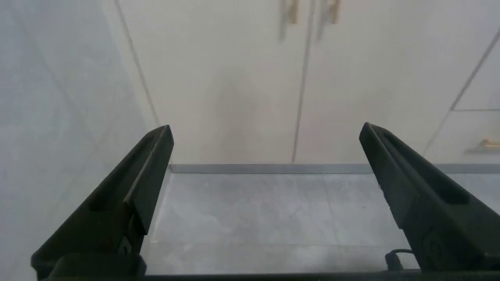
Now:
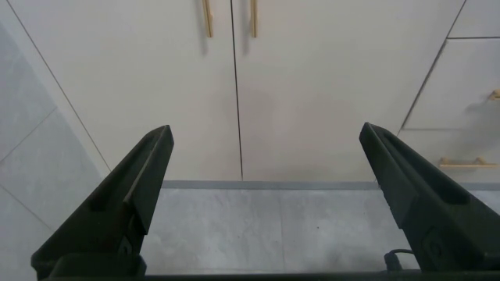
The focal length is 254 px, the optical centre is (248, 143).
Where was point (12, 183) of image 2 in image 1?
[106, 157]
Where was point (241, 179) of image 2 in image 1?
[292, 161]
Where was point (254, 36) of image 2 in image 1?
[332, 22]
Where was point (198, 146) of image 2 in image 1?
[259, 128]
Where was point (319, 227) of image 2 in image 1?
[365, 207]
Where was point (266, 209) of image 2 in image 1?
[312, 191]
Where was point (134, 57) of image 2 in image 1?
[219, 41]
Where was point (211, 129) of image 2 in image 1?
[275, 111]
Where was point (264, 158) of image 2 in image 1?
[318, 140]
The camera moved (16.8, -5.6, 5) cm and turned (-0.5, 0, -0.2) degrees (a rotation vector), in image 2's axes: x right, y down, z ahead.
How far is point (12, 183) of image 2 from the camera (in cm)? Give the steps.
In image 1: (106, 157)
Lens distortion: small
Without the rotation = (106, 157) rotated by (0.5, 0, 0.2) degrees = (106, 154)
Shift in x = 106 - 12 = 94 px
Pixels from centre = 106 - 248 = -142 px
Depth = (focal length * move right - pixels from centre * move ahead) / shift = (254 * 16.8 - (-142) * 5) / 94 = (4267.2 - (-710)) / 94 = 4977.2 / 94 = 52.9 cm
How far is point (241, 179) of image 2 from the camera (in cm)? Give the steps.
In image 1: (292, 161)
Lens distortion: small
Without the rotation = (292, 161) rotated by (0.5, 0, 0.2) degrees = (292, 159)
Shift in x = 292 - 241 = 51 px
Pixels from centre = 292 - 248 = 44 px
Depth = (focal length * move right - pixels from centre * move ahead) / shift = (254 * 16.8 - 44 * 5) / 51 = (4267.2 - 220) / 51 = 4047.2 / 51 = 79.4 cm
